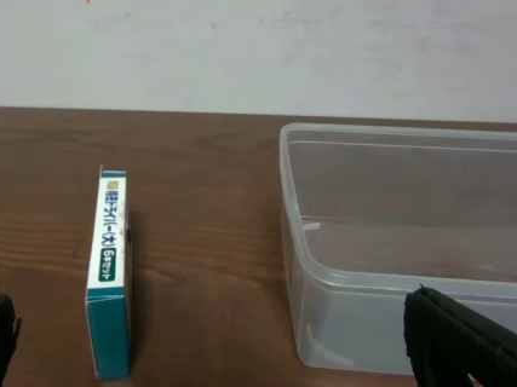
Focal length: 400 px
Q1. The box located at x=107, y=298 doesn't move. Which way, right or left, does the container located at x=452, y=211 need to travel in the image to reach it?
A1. Left.

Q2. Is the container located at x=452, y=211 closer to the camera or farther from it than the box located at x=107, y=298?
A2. Farther.

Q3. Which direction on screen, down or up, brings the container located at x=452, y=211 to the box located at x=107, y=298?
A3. Down.

